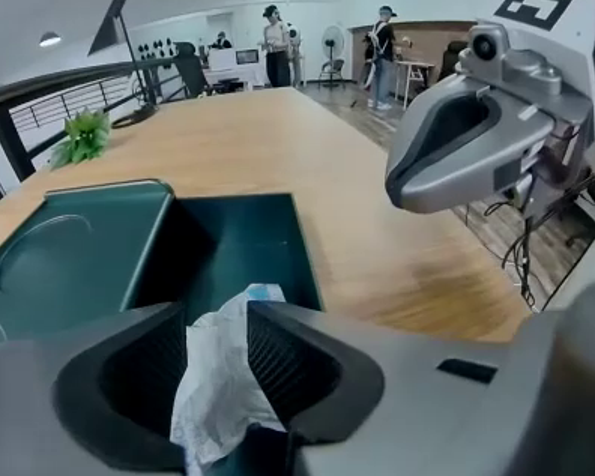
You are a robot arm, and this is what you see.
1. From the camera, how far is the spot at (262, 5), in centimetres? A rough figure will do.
345
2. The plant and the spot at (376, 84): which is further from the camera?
spot at (376, 84)
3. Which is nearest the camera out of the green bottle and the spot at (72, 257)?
No green bottle in this image.
